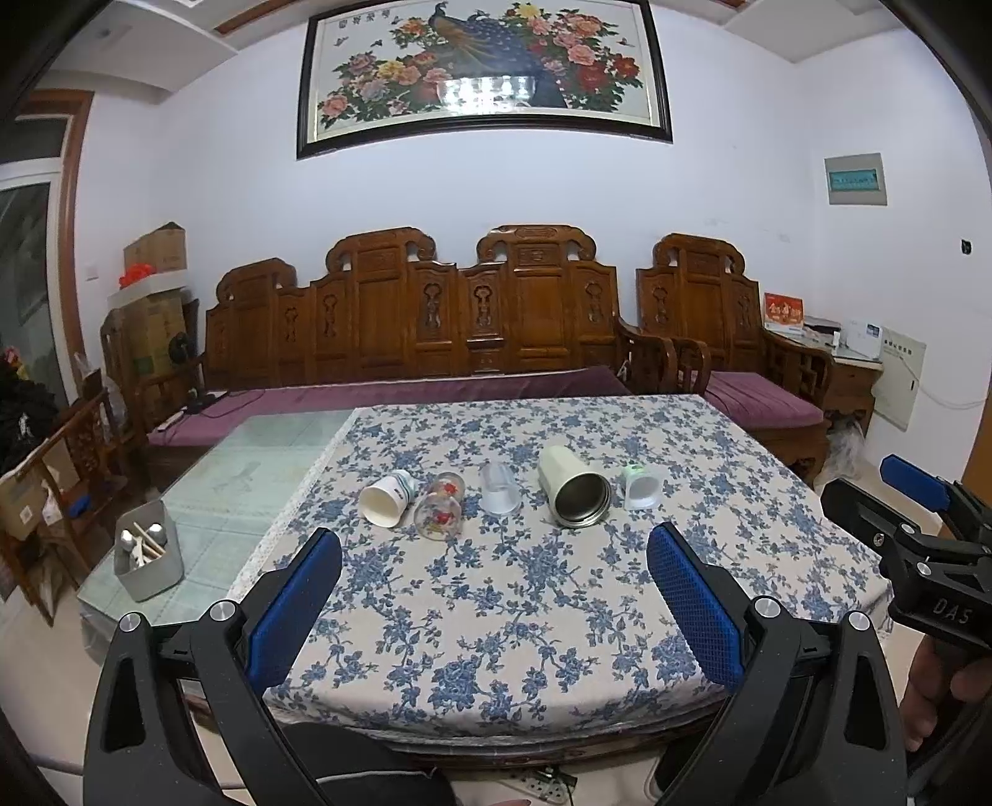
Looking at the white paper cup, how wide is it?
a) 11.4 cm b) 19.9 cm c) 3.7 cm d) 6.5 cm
d
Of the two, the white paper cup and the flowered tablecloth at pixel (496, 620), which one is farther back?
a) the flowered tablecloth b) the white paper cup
b
